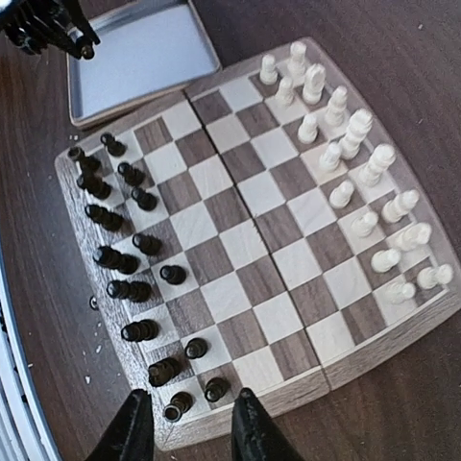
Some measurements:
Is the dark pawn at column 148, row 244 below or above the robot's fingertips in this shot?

above

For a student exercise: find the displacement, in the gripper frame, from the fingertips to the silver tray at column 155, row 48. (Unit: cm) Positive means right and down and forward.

[-3.9, -14.2, +33.1]

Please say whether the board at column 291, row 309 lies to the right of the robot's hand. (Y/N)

Y

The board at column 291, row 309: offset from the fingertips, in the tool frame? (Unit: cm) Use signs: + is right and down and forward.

[+7.4, +5.8, +12.0]

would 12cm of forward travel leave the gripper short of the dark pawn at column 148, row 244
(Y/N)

Y

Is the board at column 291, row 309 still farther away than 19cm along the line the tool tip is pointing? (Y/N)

N

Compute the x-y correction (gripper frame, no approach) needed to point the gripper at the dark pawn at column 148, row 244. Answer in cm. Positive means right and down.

[-3.0, +2.1]

